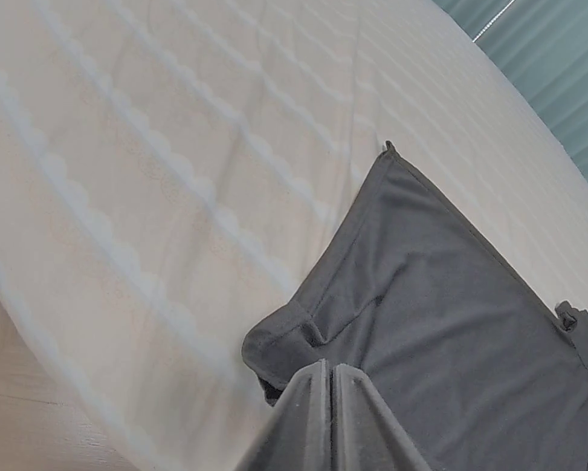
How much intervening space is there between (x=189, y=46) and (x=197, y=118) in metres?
0.11

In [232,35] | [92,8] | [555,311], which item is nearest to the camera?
[92,8]

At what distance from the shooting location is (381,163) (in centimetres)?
33.9

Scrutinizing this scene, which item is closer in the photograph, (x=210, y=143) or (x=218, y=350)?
(x=218, y=350)

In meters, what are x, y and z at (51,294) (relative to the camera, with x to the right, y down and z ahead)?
(-0.155, 0.039, 0.175)

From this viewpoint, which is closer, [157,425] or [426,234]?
[157,425]

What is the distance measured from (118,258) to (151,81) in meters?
0.17

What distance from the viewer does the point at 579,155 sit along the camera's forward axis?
1134mm

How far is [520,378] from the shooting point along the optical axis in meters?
0.29

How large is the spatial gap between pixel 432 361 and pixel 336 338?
10.4 cm

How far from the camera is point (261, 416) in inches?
7.66

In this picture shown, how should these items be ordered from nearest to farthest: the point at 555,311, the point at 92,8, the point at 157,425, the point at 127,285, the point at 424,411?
1. the point at 157,425
2. the point at 127,285
3. the point at 424,411
4. the point at 92,8
5. the point at 555,311

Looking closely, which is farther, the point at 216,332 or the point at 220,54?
the point at 220,54

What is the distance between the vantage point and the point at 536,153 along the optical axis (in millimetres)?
705

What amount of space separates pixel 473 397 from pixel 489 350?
6.2 centimetres

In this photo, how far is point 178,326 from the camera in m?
0.20

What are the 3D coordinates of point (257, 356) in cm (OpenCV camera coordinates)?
(-2.4, 7.7, 19.5)

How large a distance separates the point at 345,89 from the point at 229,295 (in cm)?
30.7

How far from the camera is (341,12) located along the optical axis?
507 millimetres

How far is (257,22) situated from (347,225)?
31.7 centimetres

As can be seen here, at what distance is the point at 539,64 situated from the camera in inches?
40.87

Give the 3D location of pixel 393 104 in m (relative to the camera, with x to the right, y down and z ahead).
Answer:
(0.146, -0.196, 0.428)

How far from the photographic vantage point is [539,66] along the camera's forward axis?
1.04 metres
